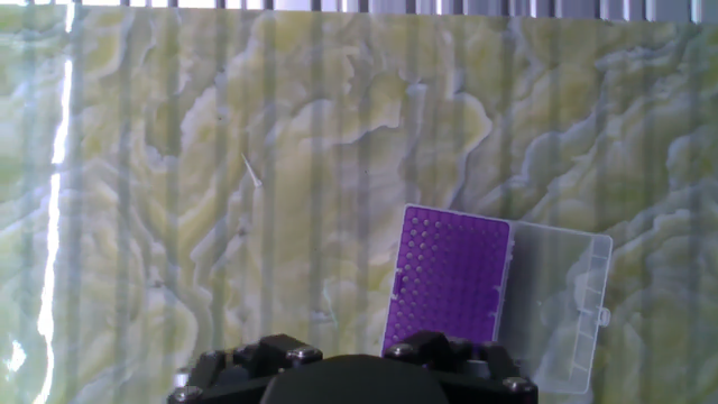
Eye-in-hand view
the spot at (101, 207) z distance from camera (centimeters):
41.9
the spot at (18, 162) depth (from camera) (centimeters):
41.8
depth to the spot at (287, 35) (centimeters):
42.2
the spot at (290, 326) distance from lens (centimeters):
42.1
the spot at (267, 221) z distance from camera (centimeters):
42.1
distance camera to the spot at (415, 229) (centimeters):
37.8
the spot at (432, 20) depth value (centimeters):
42.4
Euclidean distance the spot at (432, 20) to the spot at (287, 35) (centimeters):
12.1
